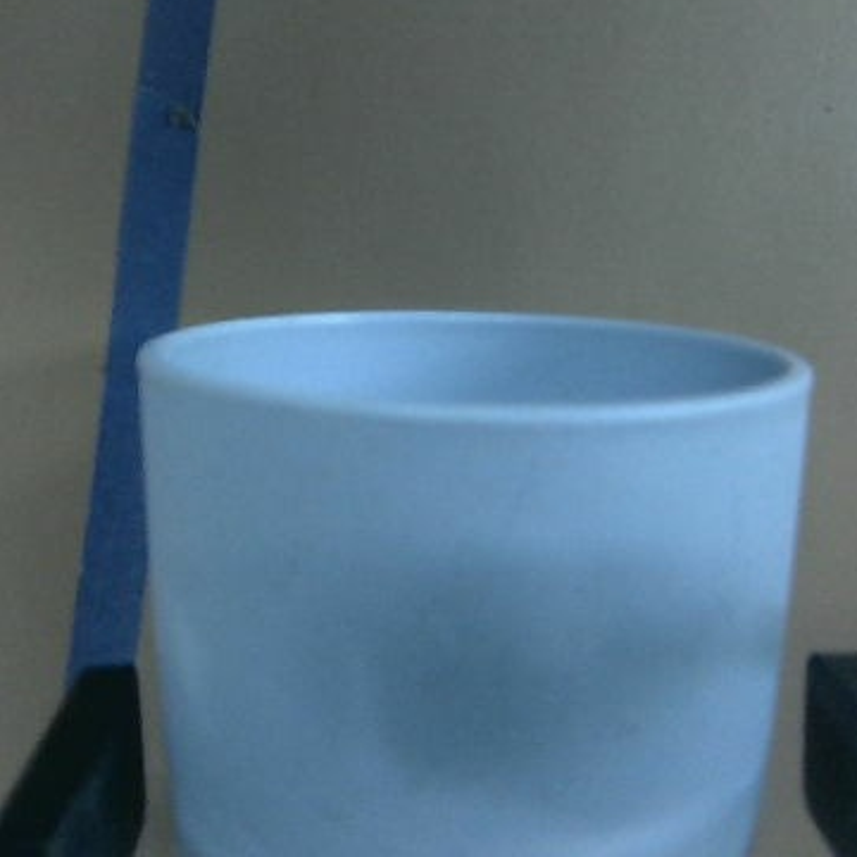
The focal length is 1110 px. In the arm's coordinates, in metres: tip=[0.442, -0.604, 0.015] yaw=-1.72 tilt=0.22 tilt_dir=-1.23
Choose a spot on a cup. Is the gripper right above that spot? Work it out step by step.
Cup: at (470, 553)
Spot straight below the gripper: (465, 687)
Error right in the picture ≈ -0.007 m
Error up in the picture ≈ 0.027 m
Picture right, in the arm's axes = (cos(yaw), sin(yaw)) = (cos(-1.72), sin(-1.72)) = (-0.149, -0.989)
Picture up, in the arm's axes = (-sin(yaw), cos(yaw)) = (0.989, -0.149)
Move = error right · picture right + error up · picture up = -0.007 · (-0.149, -0.989) + 0.027 · (0.989, -0.149) = (0.028, 0.003) m
New position = tip + move = (0.442, -0.604) + (0.028, 0.003) = (0.470, -0.601) m
Distance to move = √(0.028² + 0.003²) = 0.028 m
Lined up (within 0.02 m)? 0.028 ≥ 0.02, so no
